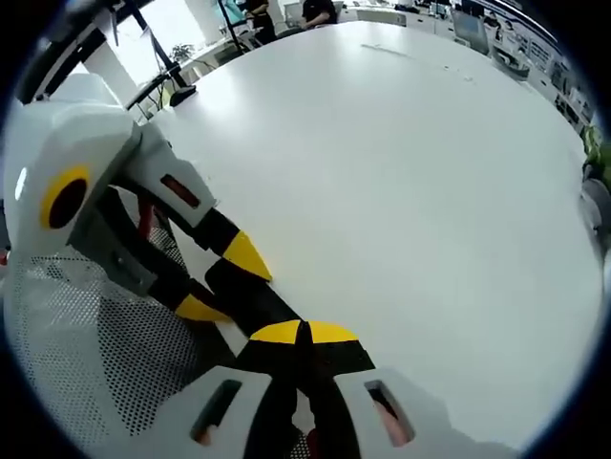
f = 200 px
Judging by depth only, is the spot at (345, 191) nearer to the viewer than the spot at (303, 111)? Yes.
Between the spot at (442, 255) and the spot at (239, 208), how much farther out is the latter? Roughly 6.4 centimetres farther from the camera.
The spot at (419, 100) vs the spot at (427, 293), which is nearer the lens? Looks like the spot at (427, 293).
